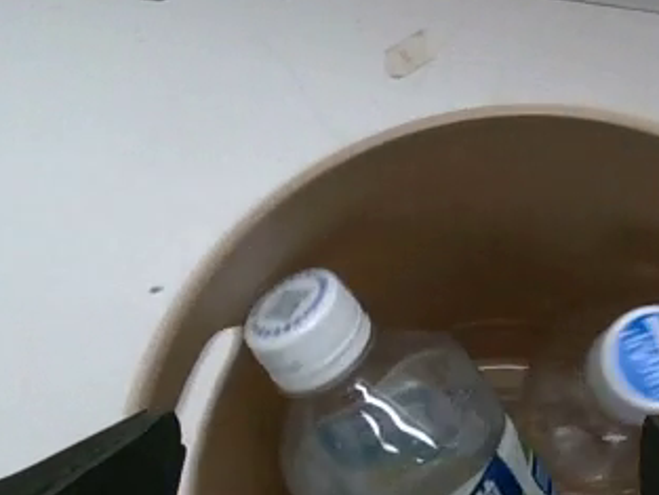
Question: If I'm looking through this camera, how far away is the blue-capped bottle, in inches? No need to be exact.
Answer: Around 8 inches

